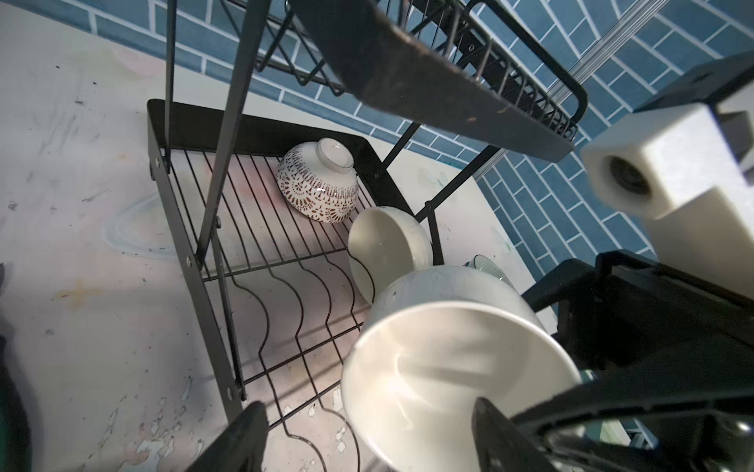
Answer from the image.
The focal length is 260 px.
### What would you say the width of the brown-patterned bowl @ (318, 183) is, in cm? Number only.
9.5

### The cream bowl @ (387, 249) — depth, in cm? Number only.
30.6

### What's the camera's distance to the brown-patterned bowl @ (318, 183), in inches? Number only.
12.4

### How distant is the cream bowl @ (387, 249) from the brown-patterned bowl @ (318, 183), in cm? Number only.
11.0

